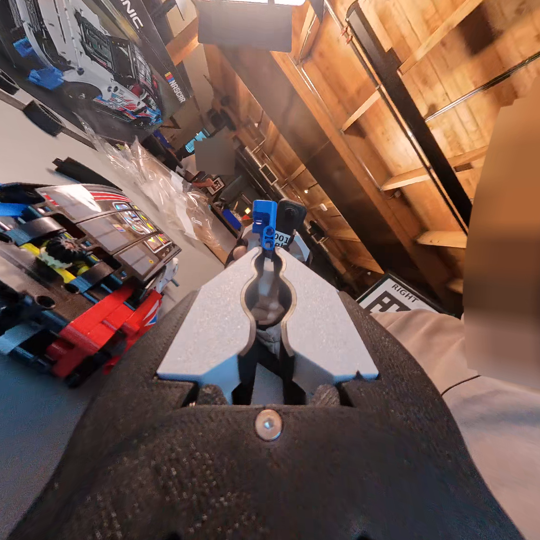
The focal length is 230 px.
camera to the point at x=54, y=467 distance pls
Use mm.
around 97 millimetres
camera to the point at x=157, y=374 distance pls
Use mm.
around 64 millimetres
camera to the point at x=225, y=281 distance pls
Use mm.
around 100 millimetres
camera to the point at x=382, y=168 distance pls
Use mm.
around 4008 millimetres
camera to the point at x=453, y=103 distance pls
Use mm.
around 2382 millimetres
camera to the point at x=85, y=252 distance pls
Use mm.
around 125 millimetres
